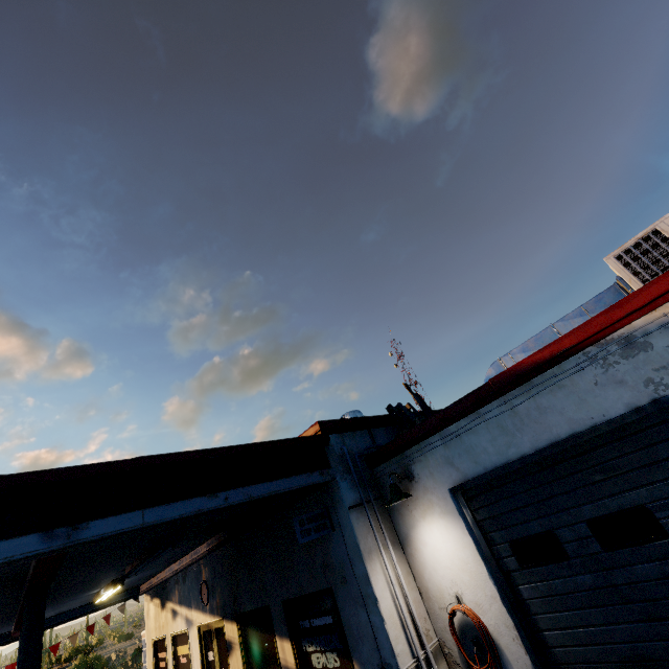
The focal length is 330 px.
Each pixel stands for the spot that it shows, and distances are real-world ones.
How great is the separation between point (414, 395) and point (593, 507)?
16.2 feet

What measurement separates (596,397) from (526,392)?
76 cm

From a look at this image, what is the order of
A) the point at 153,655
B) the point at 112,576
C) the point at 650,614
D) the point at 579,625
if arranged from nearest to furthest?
the point at 650,614 → the point at 579,625 → the point at 112,576 → the point at 153,655

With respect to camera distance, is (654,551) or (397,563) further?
(397,563)

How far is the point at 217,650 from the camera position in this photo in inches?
340

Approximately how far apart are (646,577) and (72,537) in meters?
6.14

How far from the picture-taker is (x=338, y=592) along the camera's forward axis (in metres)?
5.56

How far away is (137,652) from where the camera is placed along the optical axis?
30.3 meters

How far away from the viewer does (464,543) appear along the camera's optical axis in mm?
4973

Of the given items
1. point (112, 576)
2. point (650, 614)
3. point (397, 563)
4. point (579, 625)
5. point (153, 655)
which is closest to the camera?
point (650, 614)

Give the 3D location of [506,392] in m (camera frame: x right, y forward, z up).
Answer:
(2.41, 4.68, -0.81)

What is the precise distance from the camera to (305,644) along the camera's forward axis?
611cm

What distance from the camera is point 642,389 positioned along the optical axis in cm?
368

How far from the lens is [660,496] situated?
3.62 metres

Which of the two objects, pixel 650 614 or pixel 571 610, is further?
pixel 571 610

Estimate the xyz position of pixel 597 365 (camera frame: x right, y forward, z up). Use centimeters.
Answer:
(314, 399, -37)

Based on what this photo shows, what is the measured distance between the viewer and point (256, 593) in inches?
291

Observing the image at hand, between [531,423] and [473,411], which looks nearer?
[531,423]

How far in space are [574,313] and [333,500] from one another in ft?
16.4

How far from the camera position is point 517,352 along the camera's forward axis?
5820 millimetres

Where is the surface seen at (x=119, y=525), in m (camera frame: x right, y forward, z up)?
(-2.42, 3.76, -2.15)

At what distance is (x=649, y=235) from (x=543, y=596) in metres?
4.94

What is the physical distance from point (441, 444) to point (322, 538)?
2.76 m
